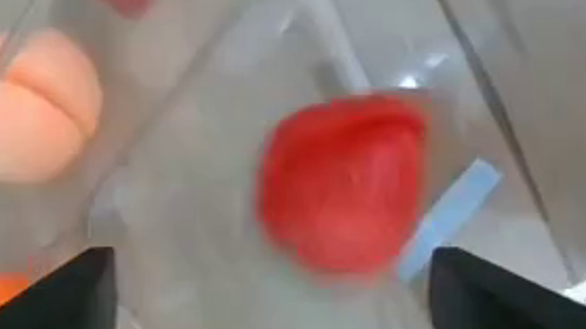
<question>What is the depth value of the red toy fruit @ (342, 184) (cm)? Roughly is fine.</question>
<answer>18 centimetres.</answer>
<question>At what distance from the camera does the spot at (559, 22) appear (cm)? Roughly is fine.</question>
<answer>20 centimetres.</answer>
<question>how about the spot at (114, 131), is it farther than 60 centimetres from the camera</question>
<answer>No.</answer>
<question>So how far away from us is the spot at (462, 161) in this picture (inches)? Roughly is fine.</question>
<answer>8 inches.</answer>
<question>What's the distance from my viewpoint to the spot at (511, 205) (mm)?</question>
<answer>208 millimetres.</answer>
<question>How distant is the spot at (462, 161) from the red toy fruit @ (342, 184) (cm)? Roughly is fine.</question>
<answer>5 centimetres.</answer>
